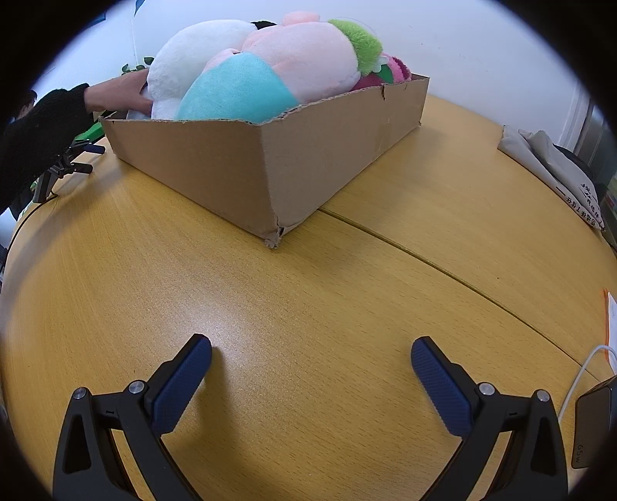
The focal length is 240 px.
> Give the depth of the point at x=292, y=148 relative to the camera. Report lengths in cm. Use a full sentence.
The estimated depth of the point at x=292, y=148 from the camera is 11.0 centimeters.
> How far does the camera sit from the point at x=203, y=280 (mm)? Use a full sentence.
The point at x=203, y=280 lies at roughly 137 millimeters from the camera.
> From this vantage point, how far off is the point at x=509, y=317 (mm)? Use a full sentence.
The point at x=509, y=317 has a depth from the camera of 118 millimeters.
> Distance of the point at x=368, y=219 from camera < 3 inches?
no
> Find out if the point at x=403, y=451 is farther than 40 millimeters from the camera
yes
